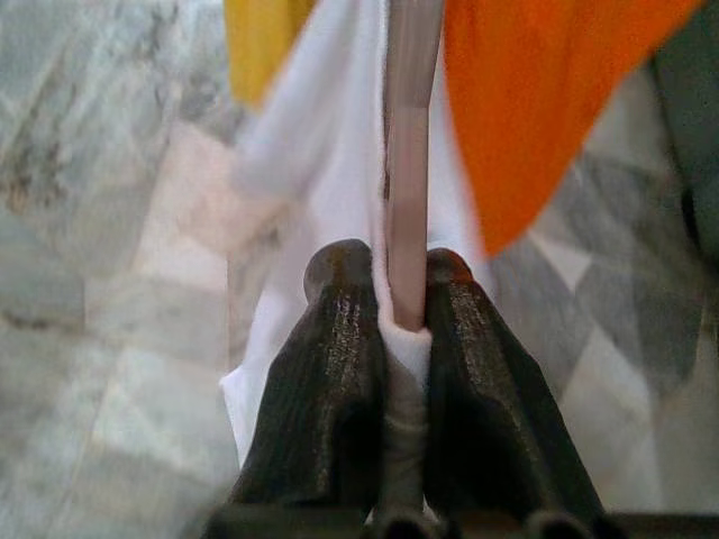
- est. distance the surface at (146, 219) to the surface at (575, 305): 0.823 m
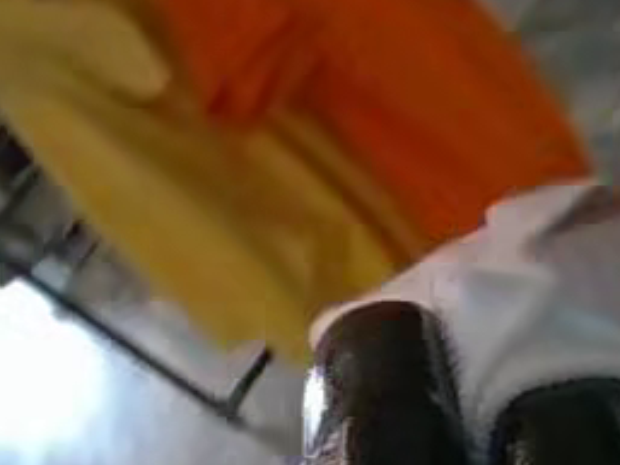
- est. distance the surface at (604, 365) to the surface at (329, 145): 0.707 m
